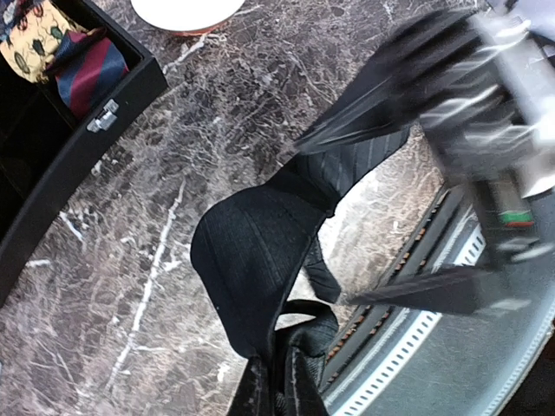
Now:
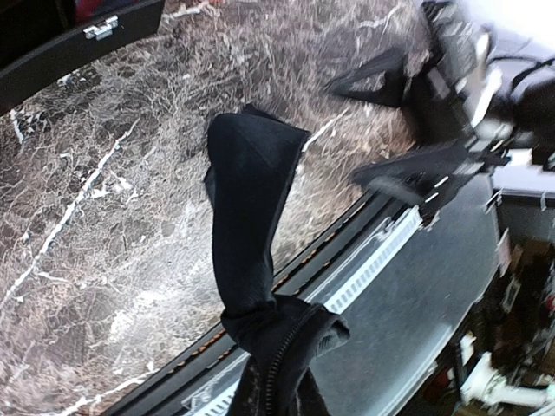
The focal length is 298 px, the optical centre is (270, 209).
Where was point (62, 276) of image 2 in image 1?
[160, 346]
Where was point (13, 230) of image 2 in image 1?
[102, 317]
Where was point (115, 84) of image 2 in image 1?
[148, 155]
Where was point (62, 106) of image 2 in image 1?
[104, 194]
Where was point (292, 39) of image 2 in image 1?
[315, 33]
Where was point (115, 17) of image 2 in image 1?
[112, 101]
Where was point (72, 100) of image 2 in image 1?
[112, 185]
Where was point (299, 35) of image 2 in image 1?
[321, 26]
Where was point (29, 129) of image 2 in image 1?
[84, 225]
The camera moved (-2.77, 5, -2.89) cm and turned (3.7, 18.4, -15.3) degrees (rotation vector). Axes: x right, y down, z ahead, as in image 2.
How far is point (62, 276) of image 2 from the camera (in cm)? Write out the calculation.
Same point in image 1: (160, 346)
Lens distortion: too large to triangulate
Depth by eye ≈ 25.6 cm
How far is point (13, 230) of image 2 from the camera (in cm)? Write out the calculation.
Same point in image 1: (102, 317)
Lens distortion: too large to triangulate
Depth by eye ≈ 22.8 cm
